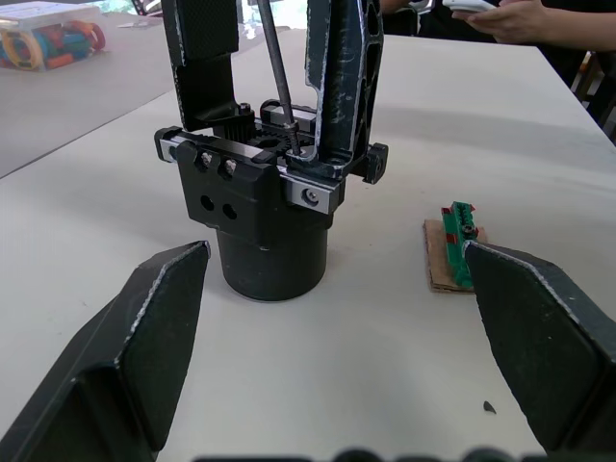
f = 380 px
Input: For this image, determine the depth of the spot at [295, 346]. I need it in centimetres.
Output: 14.2
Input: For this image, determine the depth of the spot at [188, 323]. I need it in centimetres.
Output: 8.3
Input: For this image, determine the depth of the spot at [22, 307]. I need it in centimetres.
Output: 15.9
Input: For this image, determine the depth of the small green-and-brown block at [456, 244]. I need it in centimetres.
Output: 16.9
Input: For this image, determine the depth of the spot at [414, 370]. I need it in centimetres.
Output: 13.2
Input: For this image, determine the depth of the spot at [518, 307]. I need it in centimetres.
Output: 7.7
